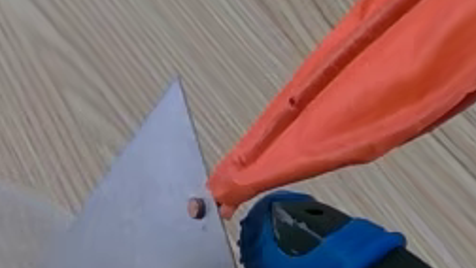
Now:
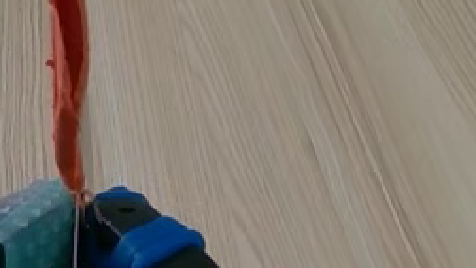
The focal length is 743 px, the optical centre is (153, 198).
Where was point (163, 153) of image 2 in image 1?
out of view
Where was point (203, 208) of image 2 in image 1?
out of view
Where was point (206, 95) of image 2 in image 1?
out of view
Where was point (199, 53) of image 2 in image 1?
out of view
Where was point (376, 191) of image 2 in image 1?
out of view
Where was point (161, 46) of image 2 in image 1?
out of view
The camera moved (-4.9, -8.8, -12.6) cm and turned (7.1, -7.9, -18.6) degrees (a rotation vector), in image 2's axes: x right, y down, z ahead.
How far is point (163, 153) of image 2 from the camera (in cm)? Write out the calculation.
In image 1: out of view, so can't triangulate
Estimated depth ≈ 50.1 cm
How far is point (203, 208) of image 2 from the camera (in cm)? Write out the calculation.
In image 1: out of view, so can't triangulate
Estimated depth ≈ 47.3 cm
